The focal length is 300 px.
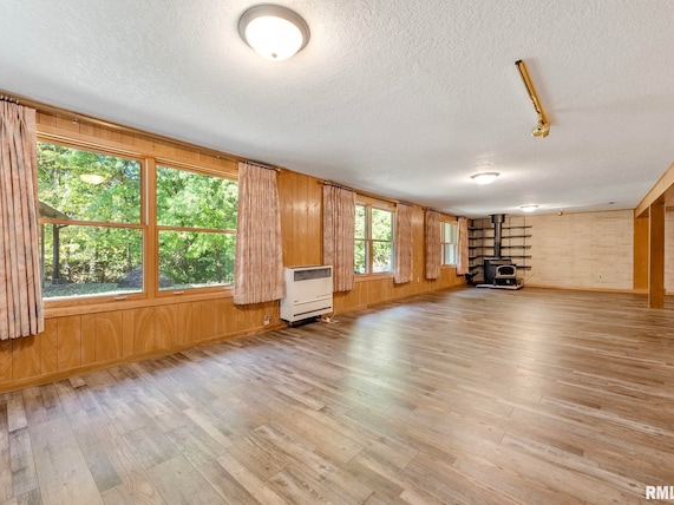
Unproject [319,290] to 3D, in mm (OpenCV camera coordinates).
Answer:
(-289, 606, 4738)

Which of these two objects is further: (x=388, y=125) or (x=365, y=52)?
(x=388, y=125)

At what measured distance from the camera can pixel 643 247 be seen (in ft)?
27.6

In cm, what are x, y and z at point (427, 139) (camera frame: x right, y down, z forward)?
(96, -120, 327)

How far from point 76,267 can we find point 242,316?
73.3 inches

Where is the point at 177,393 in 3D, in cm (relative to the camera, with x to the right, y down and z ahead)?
(-127, 112, 235)

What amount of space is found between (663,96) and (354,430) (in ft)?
10.8

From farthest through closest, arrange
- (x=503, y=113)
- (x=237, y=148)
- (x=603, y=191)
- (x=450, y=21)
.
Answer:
1. (x=603, y=191)
2. (x=237, y=148)
3. (x=503, y=113)
4. (x=450, y=21)

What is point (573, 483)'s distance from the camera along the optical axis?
1501 mm

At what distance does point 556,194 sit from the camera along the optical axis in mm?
6316

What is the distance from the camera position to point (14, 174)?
227 cm

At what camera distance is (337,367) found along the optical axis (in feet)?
9.66

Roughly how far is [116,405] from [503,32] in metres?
3.44

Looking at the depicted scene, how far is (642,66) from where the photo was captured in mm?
1975

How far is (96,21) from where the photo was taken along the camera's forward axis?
1.53 meters

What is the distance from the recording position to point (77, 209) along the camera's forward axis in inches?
106

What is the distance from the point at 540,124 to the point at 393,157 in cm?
163

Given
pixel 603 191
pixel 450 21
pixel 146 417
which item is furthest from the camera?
pixel 603 191

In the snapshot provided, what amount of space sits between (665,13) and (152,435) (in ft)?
11.7

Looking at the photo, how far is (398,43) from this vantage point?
1734mm

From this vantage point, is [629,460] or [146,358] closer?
[629,460]

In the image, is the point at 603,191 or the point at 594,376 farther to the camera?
the point at 603,191

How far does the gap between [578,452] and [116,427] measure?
2765 millimetres
